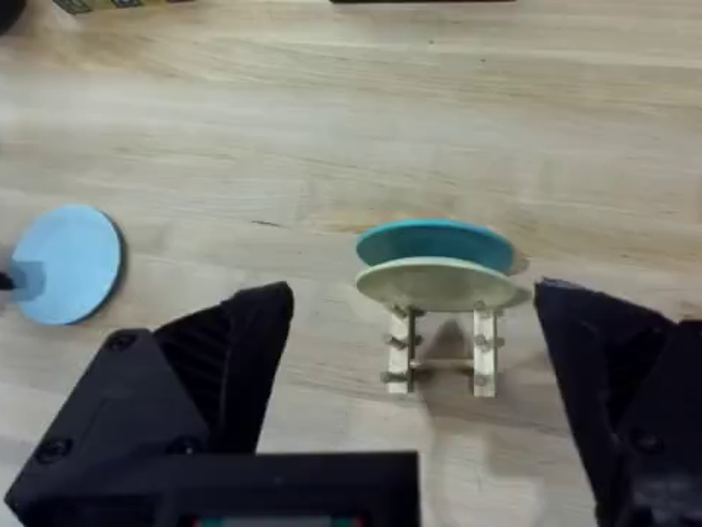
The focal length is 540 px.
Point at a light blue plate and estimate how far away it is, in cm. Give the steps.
Location: (68, 253)
Endpoints: (65, 207), (65, 324)
Apparent size = 324 - 207 = 117 px
Physical size ≈ 11.6 cm
Depth = focal length * physical size / apparent size = 540 * 11.6 / 117 = 53.5 cm
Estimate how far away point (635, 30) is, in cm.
46.9
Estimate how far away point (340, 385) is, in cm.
44.4
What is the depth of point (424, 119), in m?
0.48
